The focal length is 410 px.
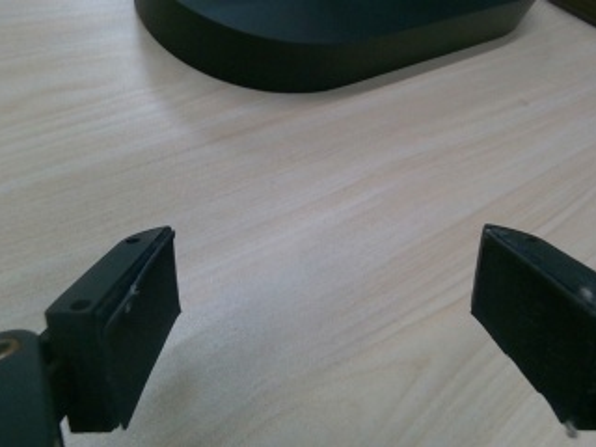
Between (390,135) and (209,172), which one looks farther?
(390,135)

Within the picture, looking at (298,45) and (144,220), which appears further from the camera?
(298,45)

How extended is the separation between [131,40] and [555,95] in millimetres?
254

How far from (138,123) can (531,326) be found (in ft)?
0.527

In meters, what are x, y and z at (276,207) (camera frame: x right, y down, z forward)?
(-0.009, -0.007, 0.167)

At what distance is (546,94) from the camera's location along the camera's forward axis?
25.7 cm

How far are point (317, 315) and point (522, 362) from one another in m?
0.075

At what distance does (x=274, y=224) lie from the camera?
163mm

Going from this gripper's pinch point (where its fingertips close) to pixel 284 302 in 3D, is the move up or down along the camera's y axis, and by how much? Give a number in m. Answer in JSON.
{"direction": "down", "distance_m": 0.021}

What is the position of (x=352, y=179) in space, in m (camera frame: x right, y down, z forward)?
(0.025, -0.020, 0.184)

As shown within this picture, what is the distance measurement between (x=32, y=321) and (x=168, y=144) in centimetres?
8.5

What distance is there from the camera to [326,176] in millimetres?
182

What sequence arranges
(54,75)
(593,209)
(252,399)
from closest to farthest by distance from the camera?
(252,399)
(54,75)
(593,209)

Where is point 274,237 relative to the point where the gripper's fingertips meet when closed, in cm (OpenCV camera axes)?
(-1.6, -0.2, 4.6)

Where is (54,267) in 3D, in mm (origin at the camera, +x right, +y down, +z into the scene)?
(-83, 15, 134)

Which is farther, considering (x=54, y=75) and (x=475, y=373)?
(x=54, y=75)

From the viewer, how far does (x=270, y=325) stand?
141 millimetres

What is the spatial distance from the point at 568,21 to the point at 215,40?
0.962 ft

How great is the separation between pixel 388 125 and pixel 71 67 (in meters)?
0.153

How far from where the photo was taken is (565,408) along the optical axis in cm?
7.2

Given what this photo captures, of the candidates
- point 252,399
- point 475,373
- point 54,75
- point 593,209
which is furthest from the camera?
point 593,209

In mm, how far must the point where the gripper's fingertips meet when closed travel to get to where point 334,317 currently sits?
44

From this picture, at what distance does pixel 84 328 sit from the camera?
0.063 meters

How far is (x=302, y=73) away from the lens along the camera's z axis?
0.194 m

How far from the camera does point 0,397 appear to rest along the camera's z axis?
5.2cm

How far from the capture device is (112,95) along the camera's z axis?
17.7cm

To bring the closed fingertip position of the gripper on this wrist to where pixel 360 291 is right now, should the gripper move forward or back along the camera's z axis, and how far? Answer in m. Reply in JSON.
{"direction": "forward", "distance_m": 0.042}
